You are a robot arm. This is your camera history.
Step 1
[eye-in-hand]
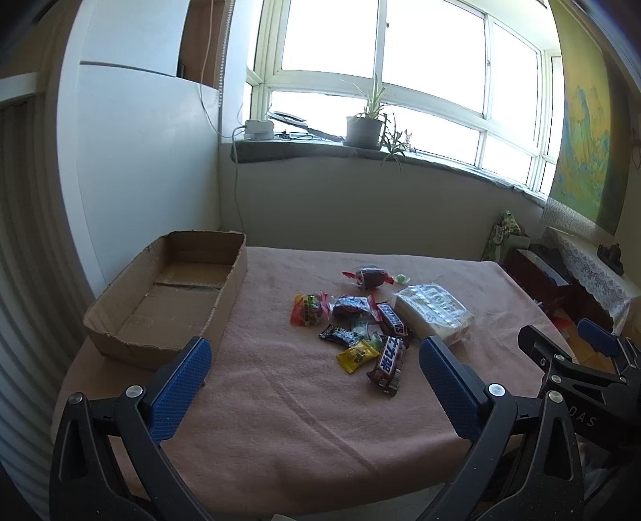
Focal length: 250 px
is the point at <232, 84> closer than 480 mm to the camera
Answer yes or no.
No
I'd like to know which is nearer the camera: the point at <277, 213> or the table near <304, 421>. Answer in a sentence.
The table near <304, 421> is nearer the lens.
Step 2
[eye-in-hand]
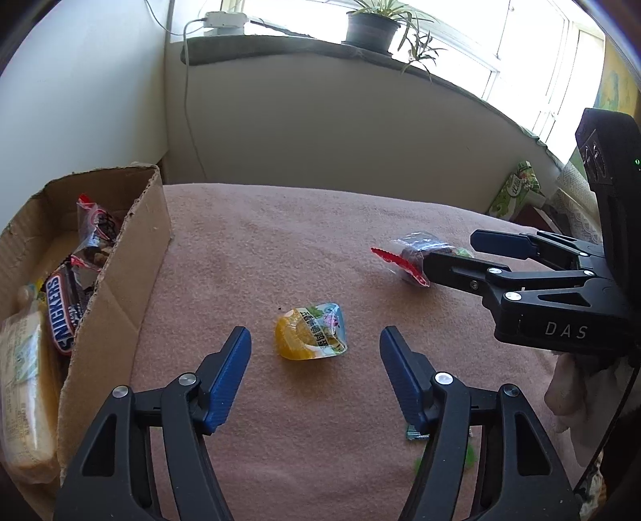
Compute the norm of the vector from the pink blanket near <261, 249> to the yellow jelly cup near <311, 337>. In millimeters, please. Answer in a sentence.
I'd say 87 mm.
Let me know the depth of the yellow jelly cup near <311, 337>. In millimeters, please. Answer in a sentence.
That's 131 mm.
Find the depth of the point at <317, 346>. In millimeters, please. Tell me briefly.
Close to 128 mm.
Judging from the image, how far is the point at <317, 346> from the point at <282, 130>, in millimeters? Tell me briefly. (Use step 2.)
Roughly 579 mm in a straight line.
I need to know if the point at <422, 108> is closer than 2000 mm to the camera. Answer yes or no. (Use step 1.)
Yes
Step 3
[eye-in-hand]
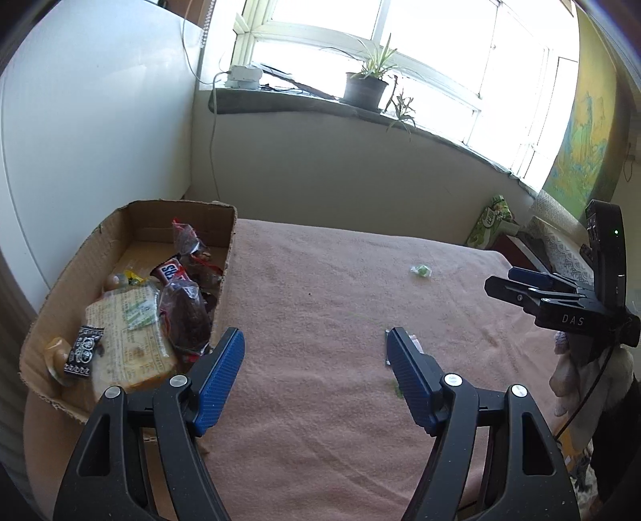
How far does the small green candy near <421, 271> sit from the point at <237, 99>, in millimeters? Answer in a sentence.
They're about 646 mm apart.
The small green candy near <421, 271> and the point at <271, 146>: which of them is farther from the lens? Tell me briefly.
The point at <271, 146>.
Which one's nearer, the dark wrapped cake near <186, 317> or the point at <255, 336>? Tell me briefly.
The dark wrapped cake near <186, 317>, it seems.
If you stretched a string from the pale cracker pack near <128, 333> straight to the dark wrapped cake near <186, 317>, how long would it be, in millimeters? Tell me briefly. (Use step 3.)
~55 mm
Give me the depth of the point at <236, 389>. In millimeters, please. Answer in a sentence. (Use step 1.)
It's about 222 mm away.
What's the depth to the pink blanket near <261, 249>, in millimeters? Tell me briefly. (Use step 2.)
Depth: 188 mm.
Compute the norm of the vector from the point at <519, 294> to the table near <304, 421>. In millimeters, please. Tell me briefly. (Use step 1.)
Approximately 500 mm.
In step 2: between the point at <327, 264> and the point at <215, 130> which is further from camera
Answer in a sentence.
I'd go with the point at <215, 130>.
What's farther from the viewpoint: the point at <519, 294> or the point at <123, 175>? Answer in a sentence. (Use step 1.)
It's the point at <519, 294>.
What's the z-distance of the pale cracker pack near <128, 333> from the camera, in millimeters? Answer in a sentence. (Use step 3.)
It's 146 mm away.
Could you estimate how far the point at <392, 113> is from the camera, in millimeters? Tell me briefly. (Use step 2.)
Close to 542 mm.
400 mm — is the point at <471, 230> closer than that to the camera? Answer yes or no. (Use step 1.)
No
